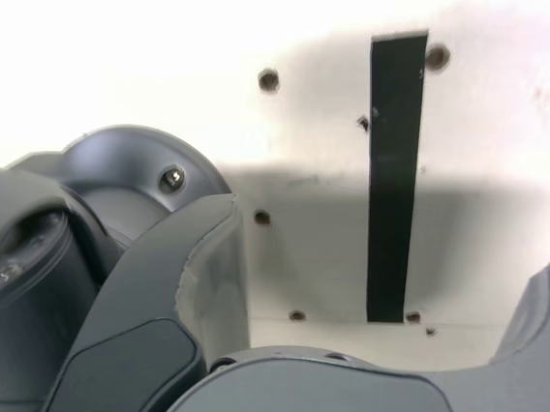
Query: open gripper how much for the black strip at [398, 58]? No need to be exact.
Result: 2 centimeters
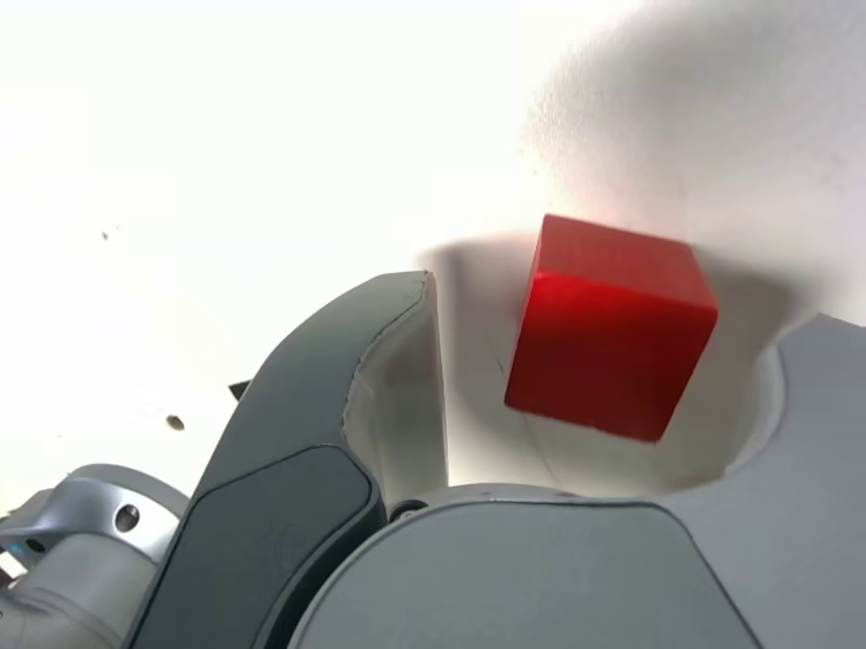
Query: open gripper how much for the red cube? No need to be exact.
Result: 4 centimeters
